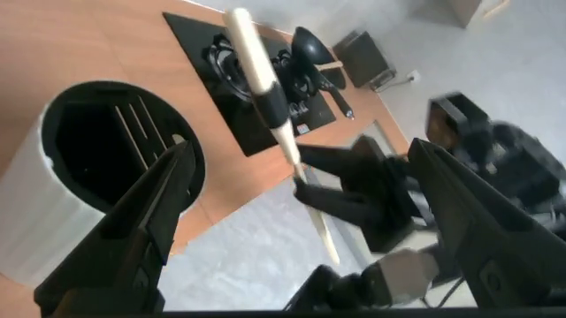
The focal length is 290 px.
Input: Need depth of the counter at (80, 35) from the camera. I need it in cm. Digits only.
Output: 51.0
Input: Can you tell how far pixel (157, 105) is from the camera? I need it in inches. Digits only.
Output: 11.7
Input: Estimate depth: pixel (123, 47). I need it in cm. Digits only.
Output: 57.8
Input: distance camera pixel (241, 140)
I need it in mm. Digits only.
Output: 761
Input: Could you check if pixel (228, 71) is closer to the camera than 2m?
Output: yep
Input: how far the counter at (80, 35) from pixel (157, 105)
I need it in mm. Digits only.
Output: 358
